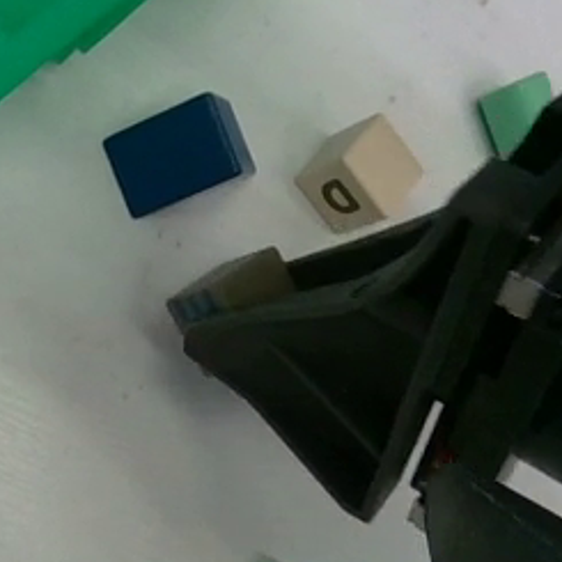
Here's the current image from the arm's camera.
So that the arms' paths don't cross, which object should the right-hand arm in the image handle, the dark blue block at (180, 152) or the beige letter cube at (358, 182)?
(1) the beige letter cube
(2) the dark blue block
(1)
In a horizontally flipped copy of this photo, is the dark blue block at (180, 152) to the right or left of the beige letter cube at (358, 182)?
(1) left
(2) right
(2)
